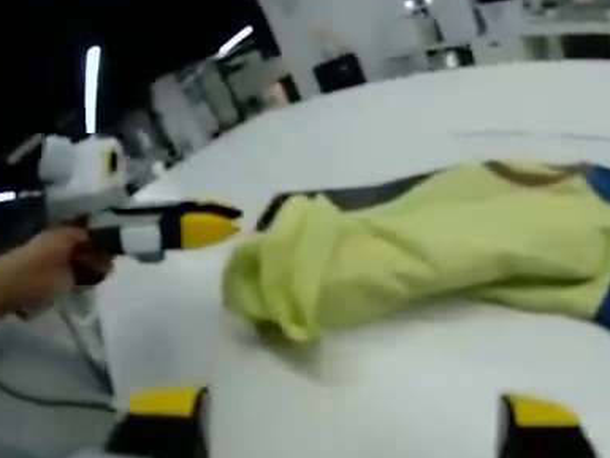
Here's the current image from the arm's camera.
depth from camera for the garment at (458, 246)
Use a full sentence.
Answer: From the viewpoint of this photo, the garment at (458, 246) is 20.9 cm away.
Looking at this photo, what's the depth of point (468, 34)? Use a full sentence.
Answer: Seen from the camera, point (468, 34) lies at a depth of 194.6 cm.
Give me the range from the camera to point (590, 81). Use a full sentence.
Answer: Looking through the camera, point (590, 81) is about 42.2 cm away.
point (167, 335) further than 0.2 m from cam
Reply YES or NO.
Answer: YES
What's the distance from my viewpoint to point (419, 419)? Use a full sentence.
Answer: The distance between the lens and point (419, 419) is 15.4 cm.
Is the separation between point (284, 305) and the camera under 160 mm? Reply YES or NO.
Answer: NO
